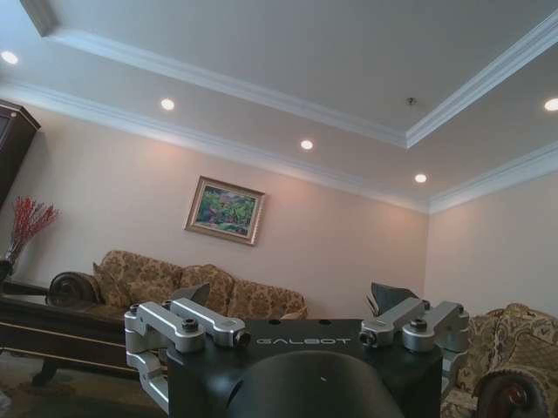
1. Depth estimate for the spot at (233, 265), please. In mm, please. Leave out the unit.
3753
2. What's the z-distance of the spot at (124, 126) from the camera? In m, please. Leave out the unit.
3.856
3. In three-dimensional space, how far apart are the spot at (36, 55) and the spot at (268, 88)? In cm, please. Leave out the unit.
221.5
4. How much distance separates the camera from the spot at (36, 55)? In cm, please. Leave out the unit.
317.7
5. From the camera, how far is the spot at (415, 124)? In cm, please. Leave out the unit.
324.2
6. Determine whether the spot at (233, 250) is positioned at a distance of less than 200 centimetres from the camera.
No.
